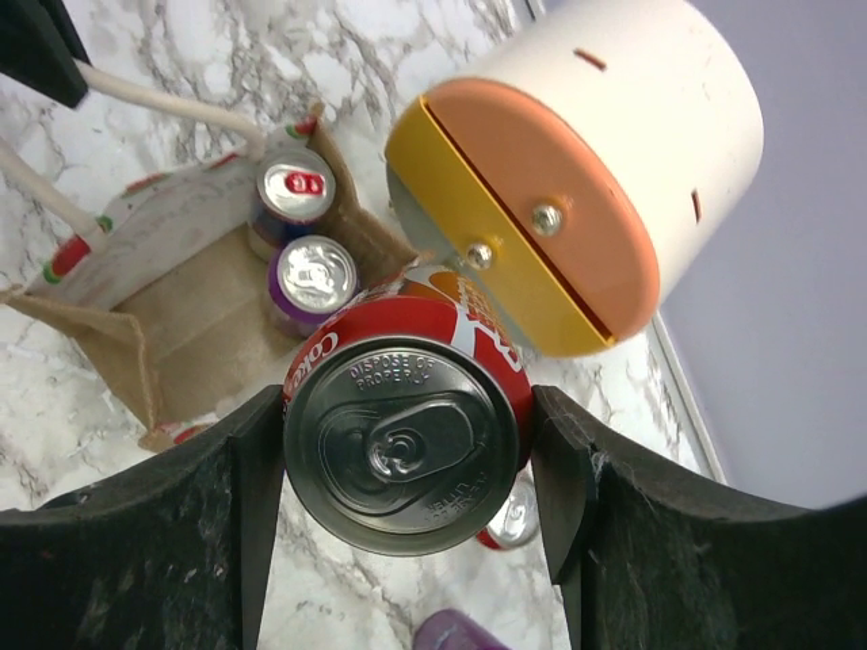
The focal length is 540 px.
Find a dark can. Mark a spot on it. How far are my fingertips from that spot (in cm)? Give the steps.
Where the fingertips would meet: pixel (411, 393), depth ≈ 14.9 cm
Dark can: pixel (295, 186), depth ≈ 35.3 cm
Forward = object depth - fingertip depth = 35.3 - 14.9 = 20.4 cm
Right of the fingertips ≈ -8.6 cm
Down from the fingertips ≈ -11.2 cm
Straight-line distance = sqrt(forward^2 + right^2 + down^2) = sqrt(20.4^2 + (-8.6)^2 + (-11.2)^2) = 24.8 cm
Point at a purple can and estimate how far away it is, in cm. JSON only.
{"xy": [447, 630], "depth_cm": 44.3}
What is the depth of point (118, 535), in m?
0.062
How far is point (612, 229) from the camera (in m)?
0.317
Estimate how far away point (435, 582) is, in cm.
48.9
